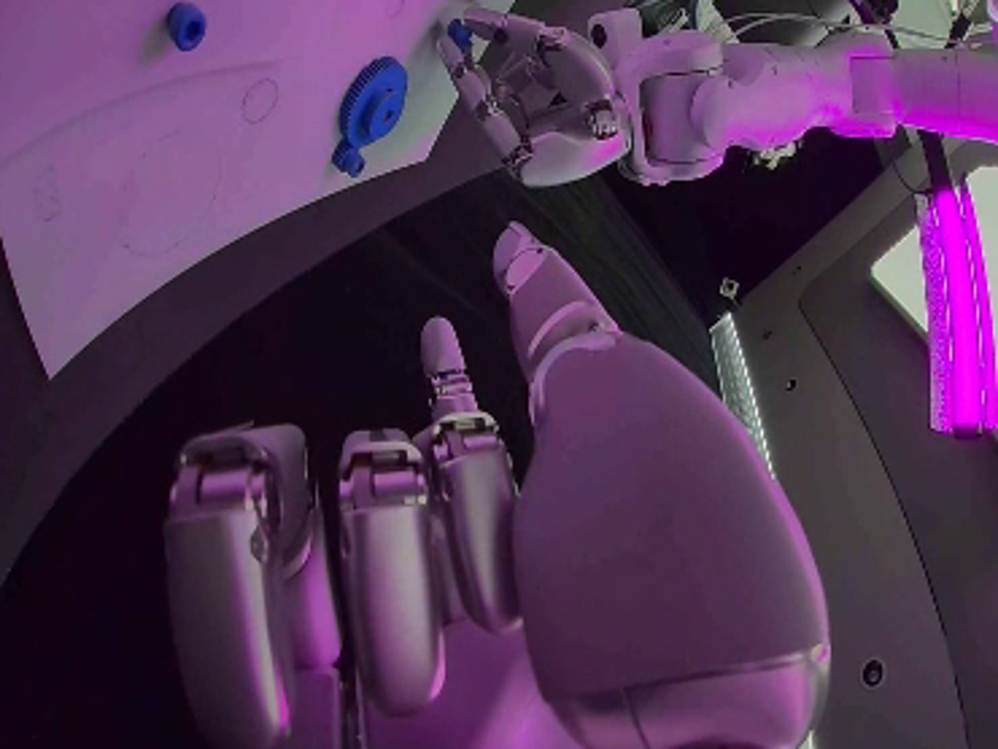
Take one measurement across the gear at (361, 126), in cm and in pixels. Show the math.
Physical size ≈ 8.1 cm
Edge pixels: (339, 171), (395, 60)
Size in pixels = √((395 − 339)² + (171 − 60)²) = 124 px
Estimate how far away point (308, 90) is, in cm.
17.1
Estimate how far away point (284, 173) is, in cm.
20.4
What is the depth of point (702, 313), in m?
2.659
